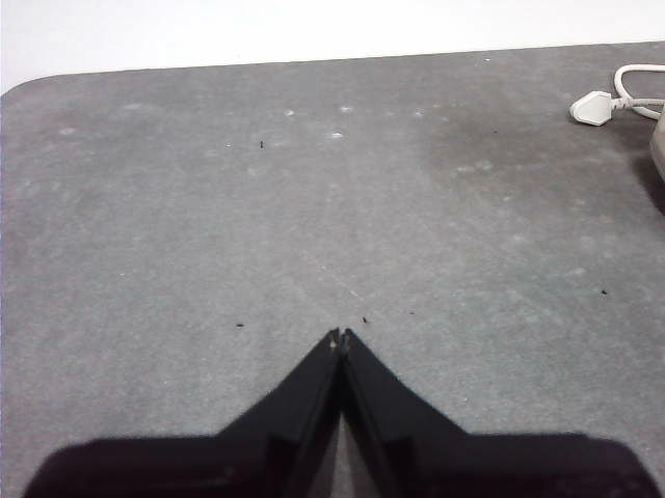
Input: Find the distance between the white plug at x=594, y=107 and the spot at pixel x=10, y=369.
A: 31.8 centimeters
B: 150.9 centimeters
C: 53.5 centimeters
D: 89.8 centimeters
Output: C
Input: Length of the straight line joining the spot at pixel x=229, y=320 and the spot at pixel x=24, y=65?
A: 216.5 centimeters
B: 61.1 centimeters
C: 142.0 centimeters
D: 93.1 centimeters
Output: B
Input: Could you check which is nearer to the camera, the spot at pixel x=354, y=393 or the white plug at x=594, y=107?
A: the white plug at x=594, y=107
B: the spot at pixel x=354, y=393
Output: B
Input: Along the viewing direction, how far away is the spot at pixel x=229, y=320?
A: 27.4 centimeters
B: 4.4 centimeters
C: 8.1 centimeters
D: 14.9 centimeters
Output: A
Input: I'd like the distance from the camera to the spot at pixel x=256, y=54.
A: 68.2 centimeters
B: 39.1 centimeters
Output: A
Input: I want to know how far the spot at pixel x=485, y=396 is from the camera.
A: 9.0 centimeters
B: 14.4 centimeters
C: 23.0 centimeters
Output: C
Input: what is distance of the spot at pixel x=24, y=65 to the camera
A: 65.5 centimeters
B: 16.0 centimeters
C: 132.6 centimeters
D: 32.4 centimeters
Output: A
